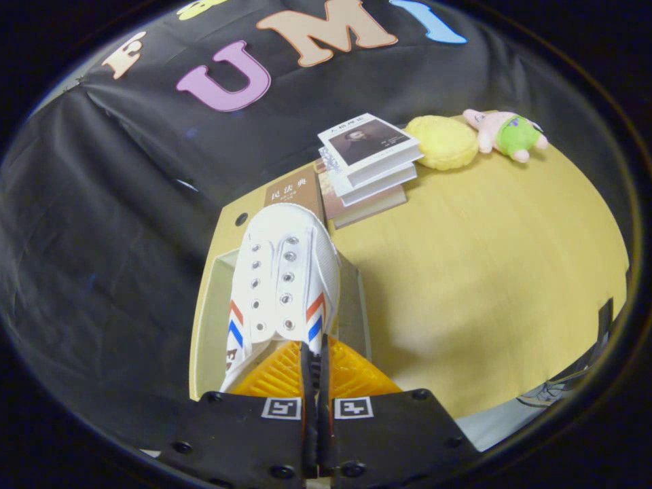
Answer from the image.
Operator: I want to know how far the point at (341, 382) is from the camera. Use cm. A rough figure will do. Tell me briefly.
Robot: Along the camera's viewing axis, the point at (341, 382) is 9 centimetres out.
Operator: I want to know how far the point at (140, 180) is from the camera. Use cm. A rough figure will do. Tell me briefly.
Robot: The range from the camera to the point at (140, 180) is 61 centimetres.
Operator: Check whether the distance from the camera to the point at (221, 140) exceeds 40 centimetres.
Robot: yep
